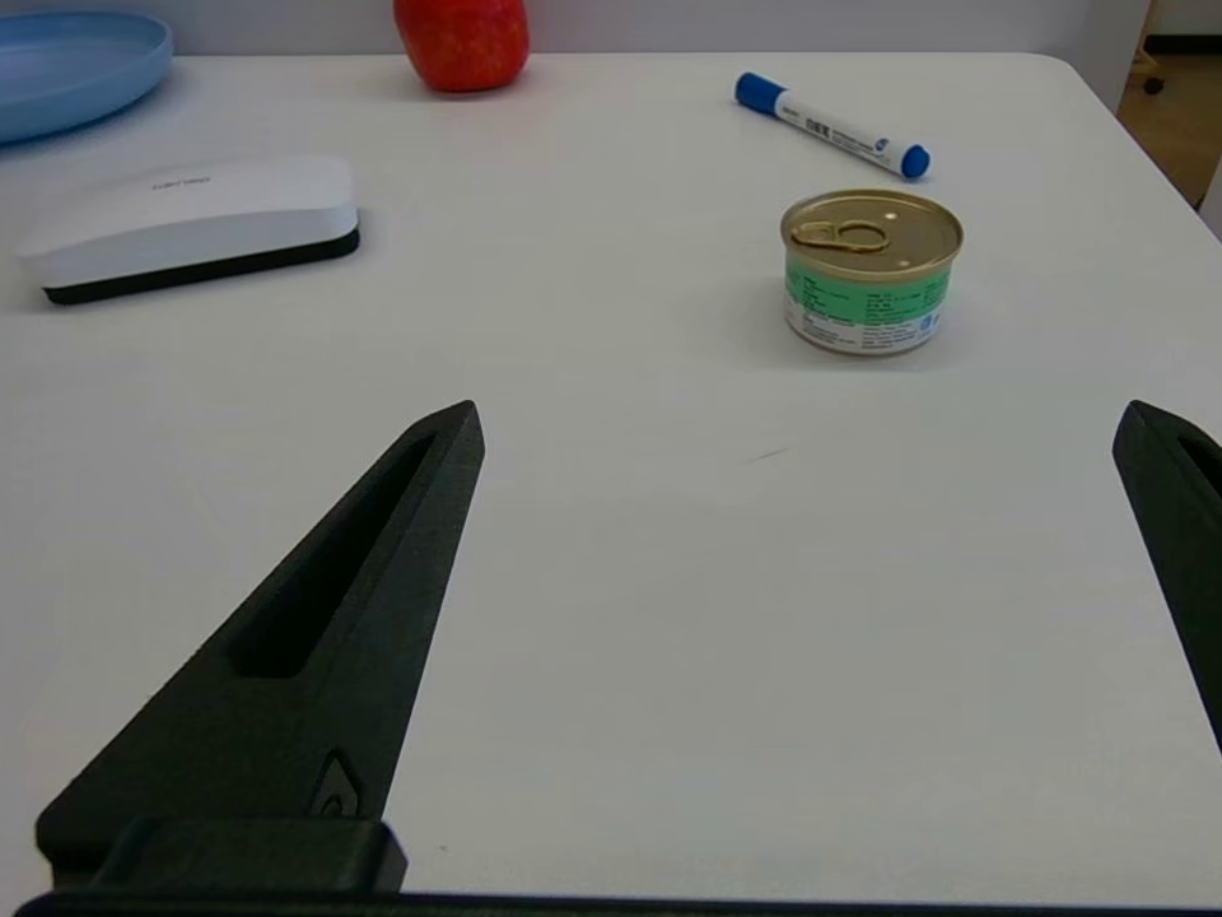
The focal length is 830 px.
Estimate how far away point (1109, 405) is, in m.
0.327
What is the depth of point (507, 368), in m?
0.352
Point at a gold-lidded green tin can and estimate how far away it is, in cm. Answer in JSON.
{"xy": [872, 269], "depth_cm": 32.8}
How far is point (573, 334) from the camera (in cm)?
36.9
